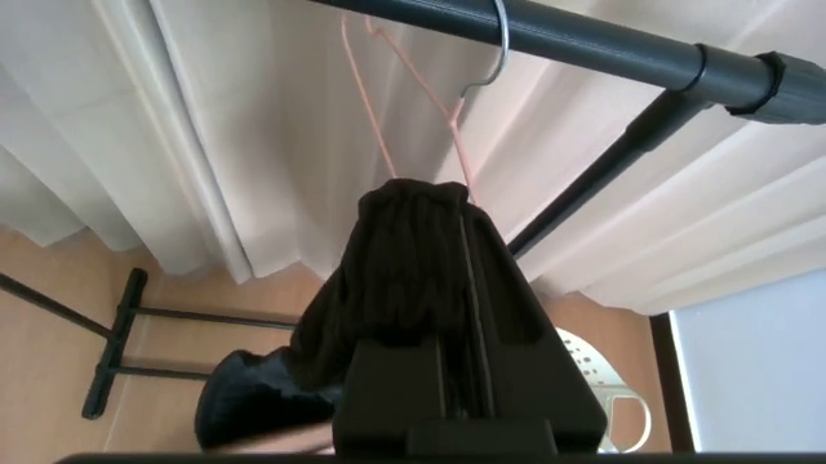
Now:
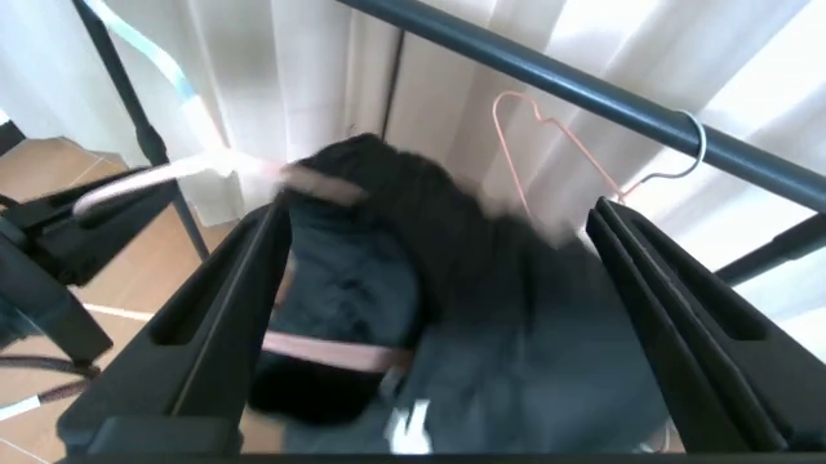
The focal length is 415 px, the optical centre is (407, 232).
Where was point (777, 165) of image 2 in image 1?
[612, 37]
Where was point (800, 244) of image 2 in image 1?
[656, 128]
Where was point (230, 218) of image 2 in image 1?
[75, 230]
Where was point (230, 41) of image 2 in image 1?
out of view
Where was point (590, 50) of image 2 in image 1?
out of view
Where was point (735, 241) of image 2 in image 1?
[603, 123]
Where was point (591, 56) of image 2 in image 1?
out of view
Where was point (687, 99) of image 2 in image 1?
out of view
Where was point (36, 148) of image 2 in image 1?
out of view
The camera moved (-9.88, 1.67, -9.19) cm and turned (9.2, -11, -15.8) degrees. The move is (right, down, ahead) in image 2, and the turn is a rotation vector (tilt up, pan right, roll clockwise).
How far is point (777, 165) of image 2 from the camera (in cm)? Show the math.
Same point in image 1: (612, 37)
Lens distortion: too large to triangulate
Depth by eye: about 27.9 cm
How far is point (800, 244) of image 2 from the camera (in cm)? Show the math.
Same point in image 1: (656, 128)
Lens distortion: too large to triangulate
Depth by eye: about 31.3 cm
